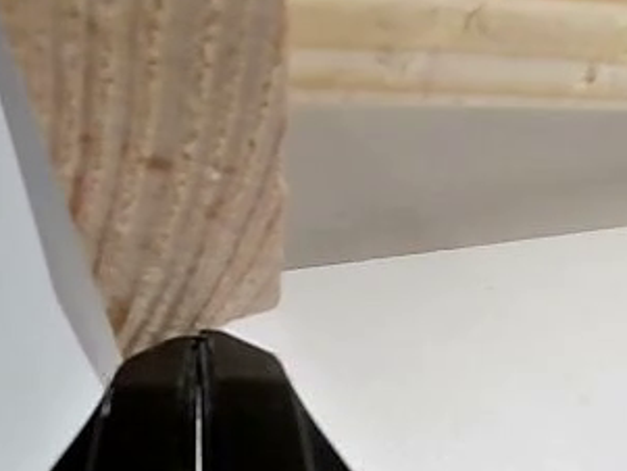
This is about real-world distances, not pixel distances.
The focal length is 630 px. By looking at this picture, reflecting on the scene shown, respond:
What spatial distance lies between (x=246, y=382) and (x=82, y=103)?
4.0 cm

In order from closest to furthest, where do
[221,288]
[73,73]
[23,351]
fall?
[73,73] < [221,288] < [23,351]

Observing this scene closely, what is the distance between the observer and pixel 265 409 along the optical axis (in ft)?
0.238

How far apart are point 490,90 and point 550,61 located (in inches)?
0.43

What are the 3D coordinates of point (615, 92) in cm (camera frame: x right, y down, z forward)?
(5.4, -2.5, 13.2)

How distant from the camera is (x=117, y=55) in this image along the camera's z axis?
7.4 cm

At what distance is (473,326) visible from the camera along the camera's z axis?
16.3cm

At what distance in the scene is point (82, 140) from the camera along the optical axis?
7.8cm

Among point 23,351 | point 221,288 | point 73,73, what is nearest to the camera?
point 73,73

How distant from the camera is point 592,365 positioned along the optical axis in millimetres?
160

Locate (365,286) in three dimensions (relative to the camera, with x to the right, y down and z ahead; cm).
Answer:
(1.3, 1.3, 16.6)

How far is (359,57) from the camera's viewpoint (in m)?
0.110

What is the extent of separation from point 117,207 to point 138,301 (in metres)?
0.017

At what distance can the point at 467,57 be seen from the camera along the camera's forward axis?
118mm

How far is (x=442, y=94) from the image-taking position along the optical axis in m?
0.120

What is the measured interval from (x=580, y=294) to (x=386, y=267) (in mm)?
47

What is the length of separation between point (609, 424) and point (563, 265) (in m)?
0.042

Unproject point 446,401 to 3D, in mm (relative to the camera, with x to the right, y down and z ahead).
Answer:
(31, 39, 151)

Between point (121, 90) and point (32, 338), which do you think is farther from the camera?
point (32, 338)

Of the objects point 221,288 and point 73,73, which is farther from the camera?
point 221,288

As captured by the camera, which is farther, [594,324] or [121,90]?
[594,324]

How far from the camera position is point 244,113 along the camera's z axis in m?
0.082

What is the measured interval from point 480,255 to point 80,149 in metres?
0.121
